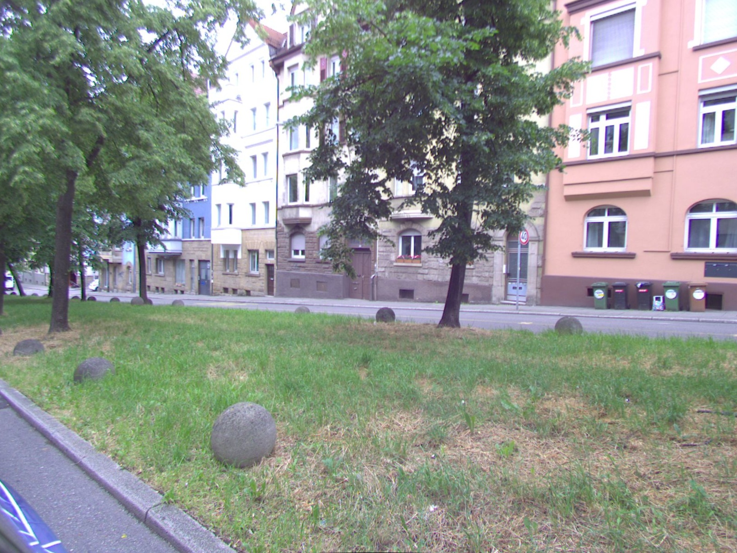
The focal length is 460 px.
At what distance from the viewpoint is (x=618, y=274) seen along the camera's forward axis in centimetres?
1607

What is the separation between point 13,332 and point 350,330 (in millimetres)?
9612

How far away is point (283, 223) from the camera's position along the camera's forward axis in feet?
94.5

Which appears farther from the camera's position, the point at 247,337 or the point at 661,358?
the point at 247,337

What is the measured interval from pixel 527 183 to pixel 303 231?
22.5 m

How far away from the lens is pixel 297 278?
28581mm

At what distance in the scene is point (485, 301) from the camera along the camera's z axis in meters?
19.5

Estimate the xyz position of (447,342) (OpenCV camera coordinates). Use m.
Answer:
(1.28, 1.03, 7.36)

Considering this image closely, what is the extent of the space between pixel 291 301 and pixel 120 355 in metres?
19.5

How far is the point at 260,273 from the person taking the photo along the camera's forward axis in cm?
3152

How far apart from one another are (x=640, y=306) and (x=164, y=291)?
38.8 meters

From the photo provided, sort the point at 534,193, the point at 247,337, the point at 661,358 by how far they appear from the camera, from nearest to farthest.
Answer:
the point at 661,358, the point at 534,193, the point at 247,337

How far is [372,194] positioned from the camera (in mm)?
8120

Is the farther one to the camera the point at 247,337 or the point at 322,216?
the point at 322,216

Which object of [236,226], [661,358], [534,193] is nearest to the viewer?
[661,358]

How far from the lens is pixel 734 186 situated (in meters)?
13.8

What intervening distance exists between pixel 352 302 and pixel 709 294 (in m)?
15.3

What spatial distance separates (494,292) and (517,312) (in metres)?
3.21

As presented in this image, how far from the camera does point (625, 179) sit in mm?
15658

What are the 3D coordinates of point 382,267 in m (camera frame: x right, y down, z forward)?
(0.73, -0.47, 23.81)

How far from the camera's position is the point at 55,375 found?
643 centimetres

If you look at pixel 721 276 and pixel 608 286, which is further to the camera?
pixel 608 286

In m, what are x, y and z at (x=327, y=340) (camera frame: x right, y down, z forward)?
(-0.72, 1.08, 8.02)
